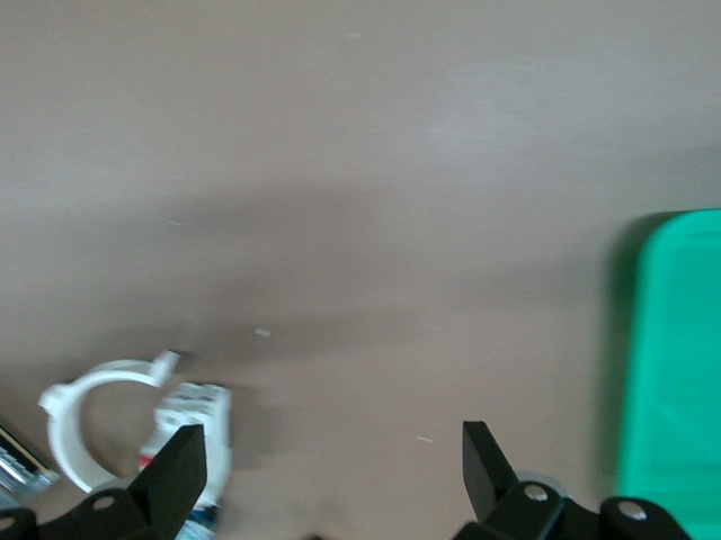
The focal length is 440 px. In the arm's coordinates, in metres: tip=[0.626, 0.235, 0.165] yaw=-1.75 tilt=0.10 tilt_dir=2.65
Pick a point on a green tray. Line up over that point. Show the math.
Green tray: pixel (669, 458)
Going straight down, the gripper lands at: (353, 303)
Gap right in the image ≈ 0.261 m
Gap up in the image ≈ -0.137 m
Image right, in the arm's axes = (cos(yaw), sin(yaw)) = (cos(-1.75), sin(-1.75)) = (-0.178, -0.984)
Image up, in the arm's axes = (-sin(yaw), cos(yaw)) = (0.984, -0.178)
Move = gap right × image right + gap up × image up = 0.261 × (-0.178, -0.984) + (-0.137) × (0.984, -0.178) = (-0.181, -0.232) m
New position = tip + move = (0.626, 0.235) + (-0.181, -0.232) = (0.445, 0.003) m
Length of the move = √((-0.181)² + (-0.232)²) = 0.294 m
Lined up before the move (within 0.02 m)? 0.294 ≥ 0.02, so no
